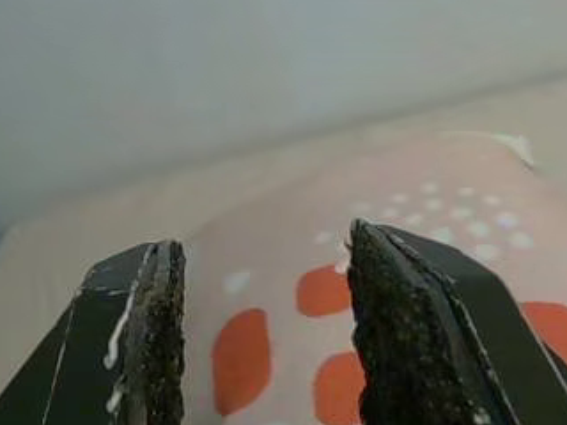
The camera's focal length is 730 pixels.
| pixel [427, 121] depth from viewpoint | 35.8 inches |
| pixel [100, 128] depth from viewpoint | 33.1 inches |
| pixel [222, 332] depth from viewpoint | 17.8 inches |
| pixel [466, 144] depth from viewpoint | 24.7 inches |
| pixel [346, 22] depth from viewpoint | 33.4 inches |
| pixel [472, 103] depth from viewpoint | 36.5 inches |
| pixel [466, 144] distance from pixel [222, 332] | 11.4 inches |
